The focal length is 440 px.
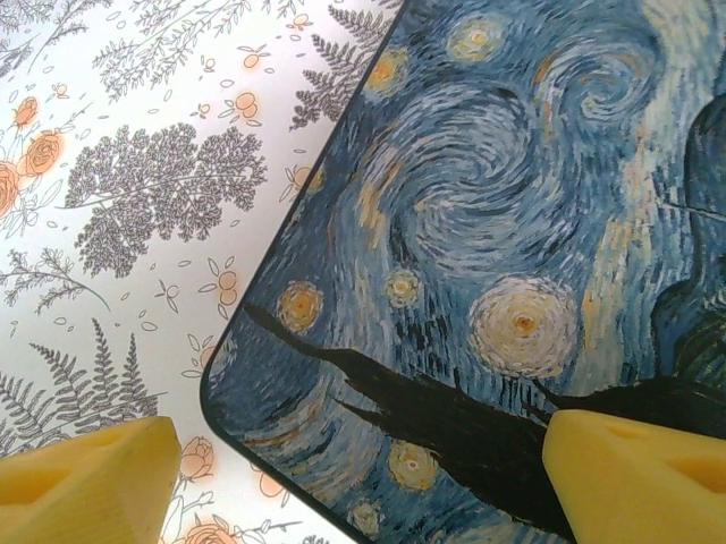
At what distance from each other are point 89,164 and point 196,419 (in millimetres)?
166

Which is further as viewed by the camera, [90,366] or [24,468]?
[90,366]

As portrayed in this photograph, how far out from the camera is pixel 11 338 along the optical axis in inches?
9.65

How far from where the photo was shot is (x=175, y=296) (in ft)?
0.718

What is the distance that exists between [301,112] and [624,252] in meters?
0.168

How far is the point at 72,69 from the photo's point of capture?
0.280 m

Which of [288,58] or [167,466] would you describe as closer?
[167,466]

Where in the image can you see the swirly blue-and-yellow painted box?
(488, 228)

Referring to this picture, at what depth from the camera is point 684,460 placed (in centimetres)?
7.0

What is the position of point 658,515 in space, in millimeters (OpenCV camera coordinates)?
(45, 37, 67)

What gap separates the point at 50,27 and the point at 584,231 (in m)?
0.362

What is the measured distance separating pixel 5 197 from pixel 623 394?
1.117 feet

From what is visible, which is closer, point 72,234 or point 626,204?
point 626,204

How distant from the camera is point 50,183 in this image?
0.263m

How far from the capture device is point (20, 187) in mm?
270

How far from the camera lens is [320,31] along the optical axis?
228 millimetres

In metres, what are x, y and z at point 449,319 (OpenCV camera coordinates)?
(0.020, 0.011, 0.109)

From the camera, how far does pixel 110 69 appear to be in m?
0.269
